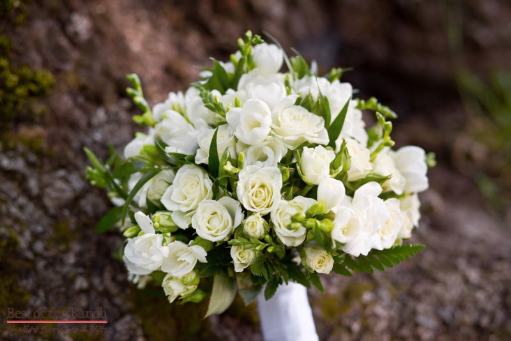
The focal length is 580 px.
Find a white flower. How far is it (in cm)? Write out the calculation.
Position in the image: (297, 124)
Opposite edges: (273, 110), (327, 142)
Size in the image = √((327 − 273)² + (142 − 110)²) = 63 px
Physical size ≈ 4.5 cm
Distance = focal length × physical size / size in the image = 580 × 4.5 / 63 = 41.4 cm
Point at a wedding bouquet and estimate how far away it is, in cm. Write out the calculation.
Position in the image: (259, 182)
Opposite edges: (95, 185), (430, 159)
Size in the image = √((430 − 95)² + (185 − 159)²) = 336 px
Physical size ≈ 24.0 cm
Distance = focal length × physical size / size in the image = 580 × 24.0 / 336 = 41.4 cm
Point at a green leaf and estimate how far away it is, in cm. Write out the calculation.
Position in the image: (137, 189)
Opposite edges: (121, 222), (152, 168)
Size in the image = √((152 − 121)² + (222 − 168)²) = 62 px
Physical size ≈ 4.6 cm
Distance = focal length × physical size / size in the image = 580 × 4.6 / 62 = 43.0 cm
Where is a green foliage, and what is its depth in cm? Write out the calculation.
Position in the image: (376, 260)
Opposite edges: (333, 270), (423, 247)
Size in the image = √((423 − 333)² + (270 − 247)²) = 93 px
Physical size ≈ 6.8 cm
Distance = focal length × physical size / size in the image = 580 × 6.8 / 93 = 42.4 cm
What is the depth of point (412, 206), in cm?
46.3
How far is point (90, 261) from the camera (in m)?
0.545
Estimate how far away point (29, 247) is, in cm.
52.7
